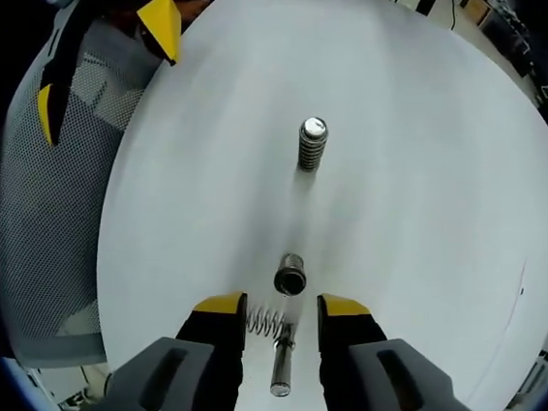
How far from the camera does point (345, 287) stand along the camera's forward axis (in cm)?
13.9

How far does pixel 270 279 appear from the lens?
145mm

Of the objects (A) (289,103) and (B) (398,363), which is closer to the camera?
(B) (398,363)

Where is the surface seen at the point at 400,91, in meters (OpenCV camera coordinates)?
(0.129, -0.119, 0.158)

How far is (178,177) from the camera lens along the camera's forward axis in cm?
16.4

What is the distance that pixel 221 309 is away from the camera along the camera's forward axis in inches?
3.34

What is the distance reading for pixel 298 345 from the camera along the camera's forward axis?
0.14 metres

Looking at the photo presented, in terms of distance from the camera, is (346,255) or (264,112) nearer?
(346,255)

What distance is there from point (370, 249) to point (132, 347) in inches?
10.39

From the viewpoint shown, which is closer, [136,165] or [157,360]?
[157,360]

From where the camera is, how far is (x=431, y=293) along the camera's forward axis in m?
0.13

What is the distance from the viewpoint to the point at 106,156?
0.18m

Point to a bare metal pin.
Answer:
(282, 364)

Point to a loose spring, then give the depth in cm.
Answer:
[265, 320], 14.1 cm

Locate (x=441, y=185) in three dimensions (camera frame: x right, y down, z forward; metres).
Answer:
(0.154, -0.019, 0.142)

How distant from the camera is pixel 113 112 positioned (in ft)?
0.58

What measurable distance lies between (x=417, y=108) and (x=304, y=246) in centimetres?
17.9

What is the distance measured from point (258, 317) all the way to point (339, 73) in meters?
0.23

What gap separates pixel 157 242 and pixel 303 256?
4.91 inches
